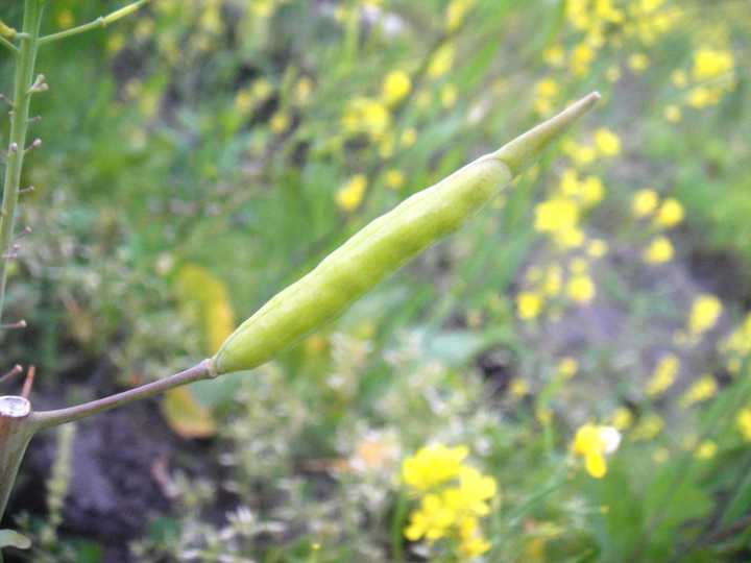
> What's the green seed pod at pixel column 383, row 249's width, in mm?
6 mm.
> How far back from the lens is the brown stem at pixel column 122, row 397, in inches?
4.7 in.
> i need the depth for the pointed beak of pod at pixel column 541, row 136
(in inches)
4.9 in.
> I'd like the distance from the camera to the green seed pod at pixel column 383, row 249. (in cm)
12.7 cm.
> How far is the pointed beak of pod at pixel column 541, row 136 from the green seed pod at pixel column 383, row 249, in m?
0.022 m.
